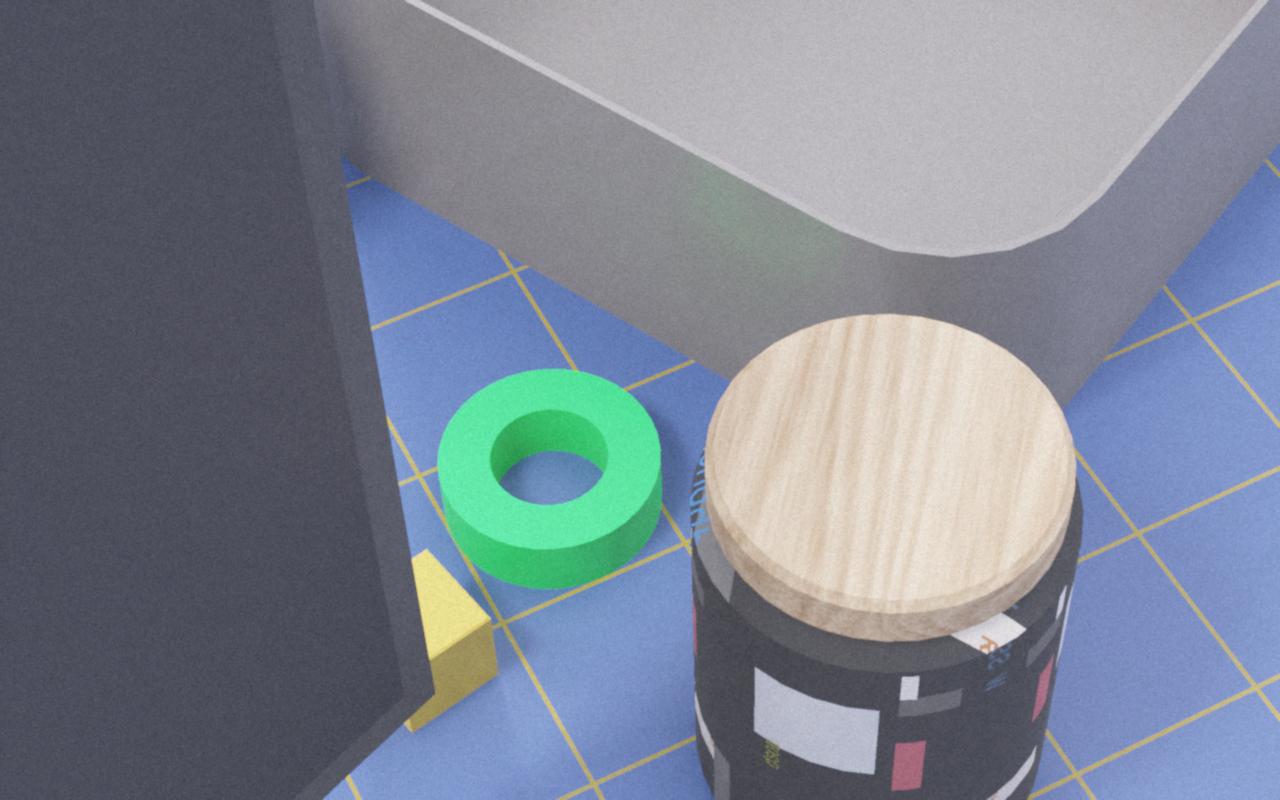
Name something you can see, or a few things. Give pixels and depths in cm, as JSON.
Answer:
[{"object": "jar", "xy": [881, 567], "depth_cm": 54.8}]

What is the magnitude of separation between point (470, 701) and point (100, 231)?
0.945ft

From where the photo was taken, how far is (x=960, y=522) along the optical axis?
0.554 meters

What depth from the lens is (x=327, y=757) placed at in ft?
1.863

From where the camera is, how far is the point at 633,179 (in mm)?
698

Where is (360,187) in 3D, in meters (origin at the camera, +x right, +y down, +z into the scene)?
(-0.084, -0.064, 0.786)

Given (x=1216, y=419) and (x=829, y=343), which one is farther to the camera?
(x=1216, y=419)

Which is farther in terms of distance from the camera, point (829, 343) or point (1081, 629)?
point (1081, 629)

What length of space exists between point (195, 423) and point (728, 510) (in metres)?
0.140

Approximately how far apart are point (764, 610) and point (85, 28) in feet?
0.763

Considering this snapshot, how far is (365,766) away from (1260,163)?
32.5 centimetres

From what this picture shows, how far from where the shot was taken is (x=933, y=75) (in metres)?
0.803

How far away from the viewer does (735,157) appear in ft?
2.574

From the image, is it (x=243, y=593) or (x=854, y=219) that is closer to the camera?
(x=243, y=593)

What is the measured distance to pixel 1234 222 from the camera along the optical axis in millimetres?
767

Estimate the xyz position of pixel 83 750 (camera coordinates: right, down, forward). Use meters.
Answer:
(-0.104, 0.066, 0.488)

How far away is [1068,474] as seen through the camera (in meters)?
0.561

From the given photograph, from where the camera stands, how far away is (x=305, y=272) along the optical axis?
18.14 inches
